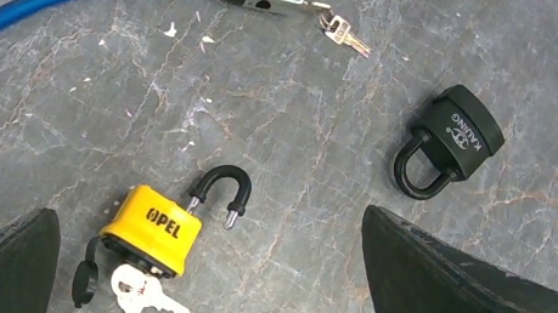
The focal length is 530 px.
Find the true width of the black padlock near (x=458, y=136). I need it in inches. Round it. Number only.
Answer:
2
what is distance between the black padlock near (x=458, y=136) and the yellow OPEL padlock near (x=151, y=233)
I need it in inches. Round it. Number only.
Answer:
9
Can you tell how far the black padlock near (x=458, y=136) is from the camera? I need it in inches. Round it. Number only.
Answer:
15
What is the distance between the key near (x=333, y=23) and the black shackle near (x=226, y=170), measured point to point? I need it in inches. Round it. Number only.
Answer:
6
